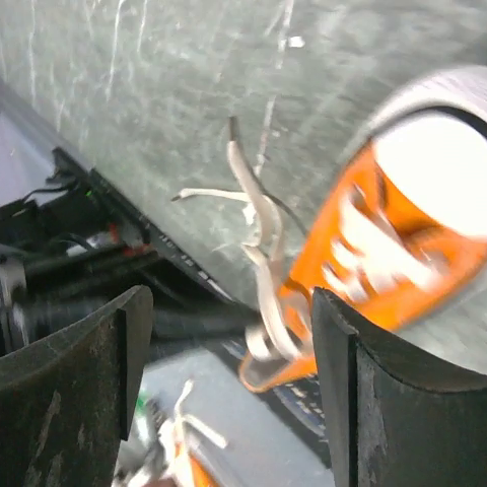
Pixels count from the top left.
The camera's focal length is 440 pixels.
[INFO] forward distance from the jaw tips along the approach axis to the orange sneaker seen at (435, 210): 4 centimeters
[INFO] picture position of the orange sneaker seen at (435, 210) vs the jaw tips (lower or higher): higher
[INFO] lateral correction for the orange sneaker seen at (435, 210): right
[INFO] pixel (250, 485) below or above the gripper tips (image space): below
